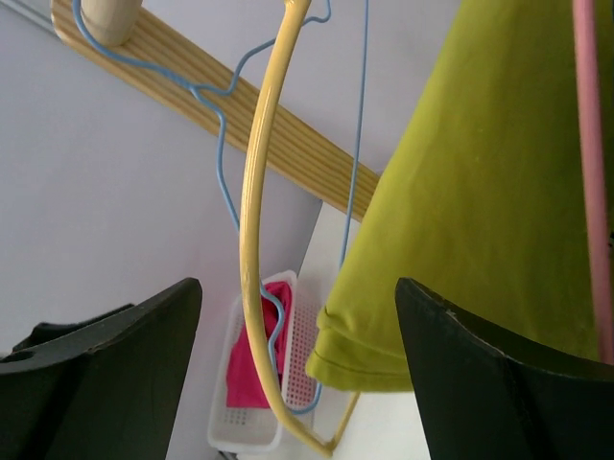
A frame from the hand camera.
Quick one: is the post @ (109, 19) leftward of the tool tip?
yes
How far ahead of the fingertips is the post @ (109, 19), measured along the gripper's pointing direction, in cm? Just the number.
14.9
